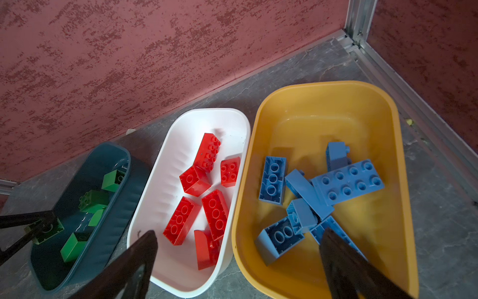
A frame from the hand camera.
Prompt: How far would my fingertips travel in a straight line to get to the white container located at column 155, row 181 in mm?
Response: 239

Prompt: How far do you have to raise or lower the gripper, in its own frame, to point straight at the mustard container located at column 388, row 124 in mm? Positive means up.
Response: +21

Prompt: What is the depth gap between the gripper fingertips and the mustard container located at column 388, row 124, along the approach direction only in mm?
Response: 118

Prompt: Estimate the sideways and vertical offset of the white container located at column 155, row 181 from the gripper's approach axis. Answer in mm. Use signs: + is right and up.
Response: -136, -95

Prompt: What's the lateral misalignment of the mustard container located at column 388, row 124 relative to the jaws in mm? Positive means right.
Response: +176

